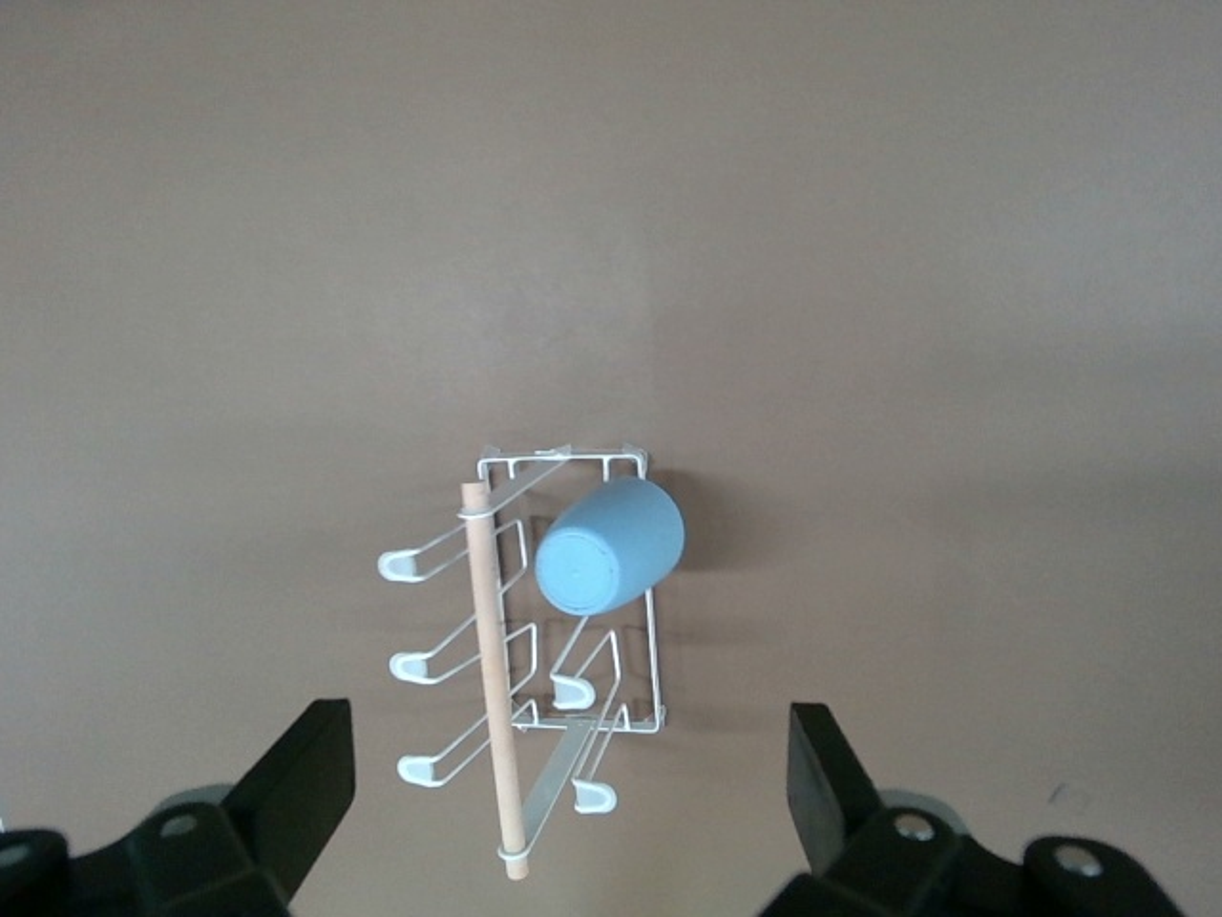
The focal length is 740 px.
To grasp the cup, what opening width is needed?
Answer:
2.6 inches.
